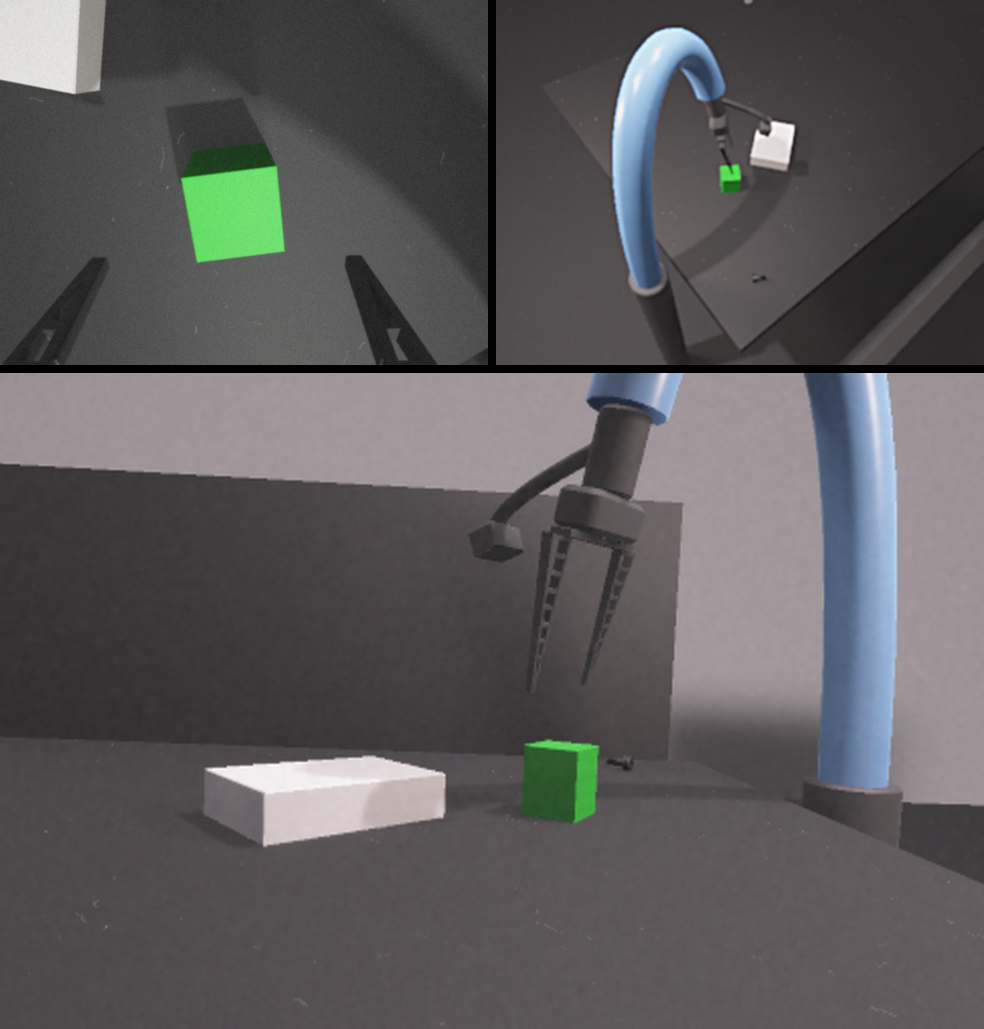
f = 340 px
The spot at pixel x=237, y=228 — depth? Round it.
About 0.18m from the camera.
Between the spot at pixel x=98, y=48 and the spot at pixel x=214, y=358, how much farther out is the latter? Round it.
0.08m behind.
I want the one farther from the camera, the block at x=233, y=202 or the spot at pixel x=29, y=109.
That would be the spot at pixel x=29, y=109.
